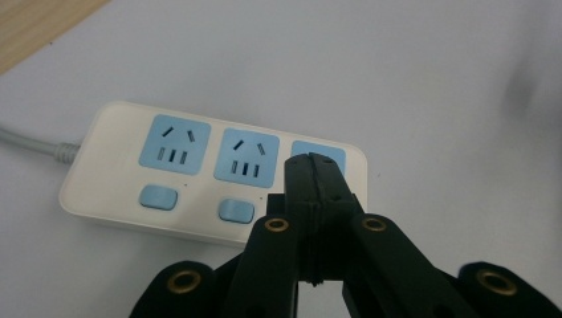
At full length, the blue switch at x=158, y=196 measures close to 2 cm.
